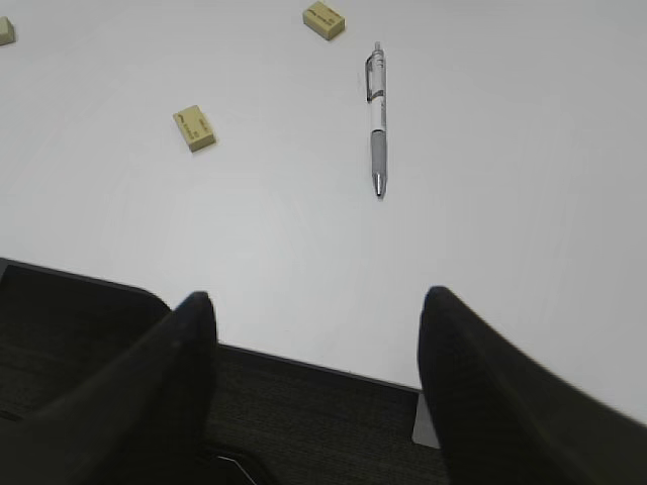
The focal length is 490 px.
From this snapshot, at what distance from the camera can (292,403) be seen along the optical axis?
100.2 centimetres

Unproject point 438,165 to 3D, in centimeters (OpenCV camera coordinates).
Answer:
(8.6, -4.5, 38.0)

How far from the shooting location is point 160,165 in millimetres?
386

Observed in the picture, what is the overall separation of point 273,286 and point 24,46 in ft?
1.04

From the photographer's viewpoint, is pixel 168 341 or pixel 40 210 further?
pixel 40 210

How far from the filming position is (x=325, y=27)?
42.9 cm

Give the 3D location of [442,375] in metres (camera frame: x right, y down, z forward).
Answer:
(0.024, 0.032, 0.104)

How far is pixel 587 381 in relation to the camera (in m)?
0.31

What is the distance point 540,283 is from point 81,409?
0.32 m

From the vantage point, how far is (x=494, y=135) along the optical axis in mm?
390

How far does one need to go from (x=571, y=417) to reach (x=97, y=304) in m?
1.15

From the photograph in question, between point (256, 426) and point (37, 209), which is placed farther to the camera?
point (256, 426)

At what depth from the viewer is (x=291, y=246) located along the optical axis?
0.36m

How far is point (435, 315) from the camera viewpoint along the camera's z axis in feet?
0.35

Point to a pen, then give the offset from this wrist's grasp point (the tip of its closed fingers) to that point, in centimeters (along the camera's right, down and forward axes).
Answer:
(377,121), offset (4.2, -10.6, 27.0)

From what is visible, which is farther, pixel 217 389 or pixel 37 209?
pixel 217 389

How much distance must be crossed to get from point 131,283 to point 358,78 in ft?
0.79

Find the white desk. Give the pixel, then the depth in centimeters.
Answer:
(505, 151), 38.4 centimeters

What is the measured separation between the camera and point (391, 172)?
0.38 m
